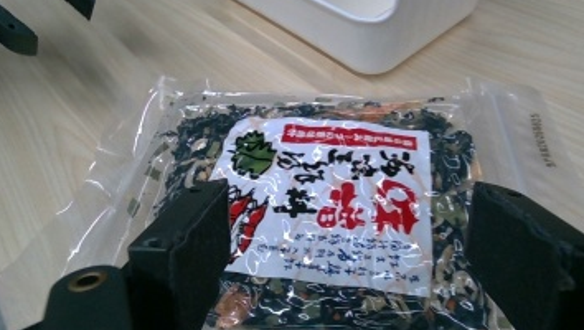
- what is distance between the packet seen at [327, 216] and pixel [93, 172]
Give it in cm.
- 16.2 cm.
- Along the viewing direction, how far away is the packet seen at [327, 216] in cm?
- 17.8 cm.
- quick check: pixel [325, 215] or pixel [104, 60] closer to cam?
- Pixel [325, 215].
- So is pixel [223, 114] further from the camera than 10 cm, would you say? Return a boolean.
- True
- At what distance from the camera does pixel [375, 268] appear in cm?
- 15.9 cm.
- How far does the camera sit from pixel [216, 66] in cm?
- 29.3 cm.
